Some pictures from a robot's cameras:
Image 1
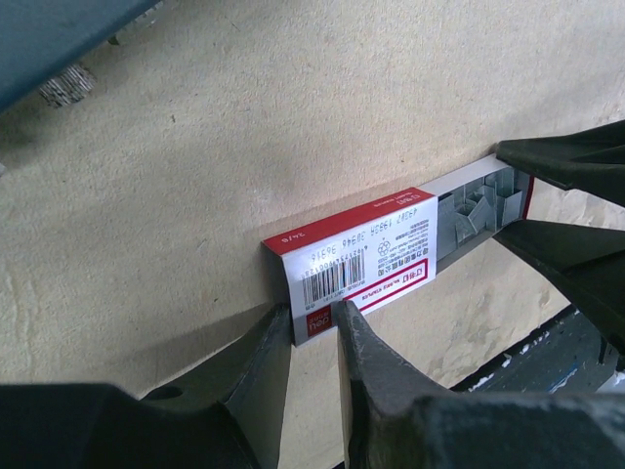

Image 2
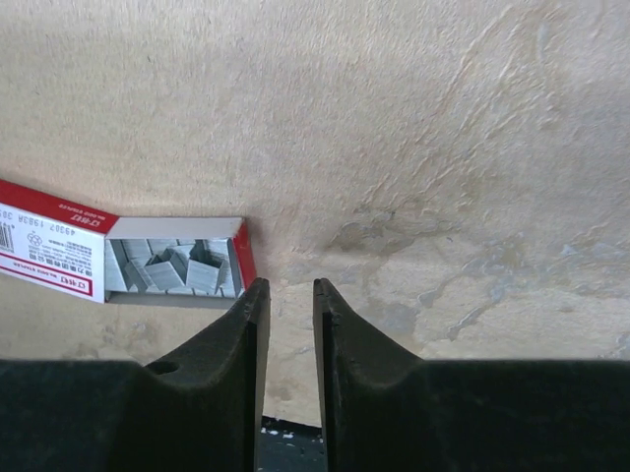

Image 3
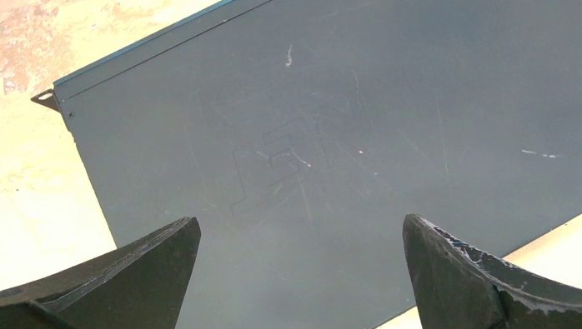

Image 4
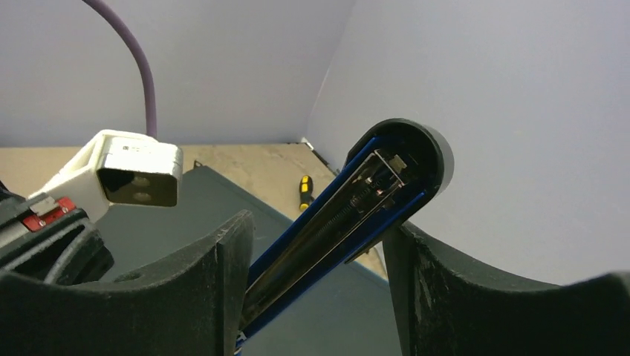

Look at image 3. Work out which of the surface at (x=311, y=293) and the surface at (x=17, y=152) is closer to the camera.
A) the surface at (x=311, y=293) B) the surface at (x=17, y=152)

A

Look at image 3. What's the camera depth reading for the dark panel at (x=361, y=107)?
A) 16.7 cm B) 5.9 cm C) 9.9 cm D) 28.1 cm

D

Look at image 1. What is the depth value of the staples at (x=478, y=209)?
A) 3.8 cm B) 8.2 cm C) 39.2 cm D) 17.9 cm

D

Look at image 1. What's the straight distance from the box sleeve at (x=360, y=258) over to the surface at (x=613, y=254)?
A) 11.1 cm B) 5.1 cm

A

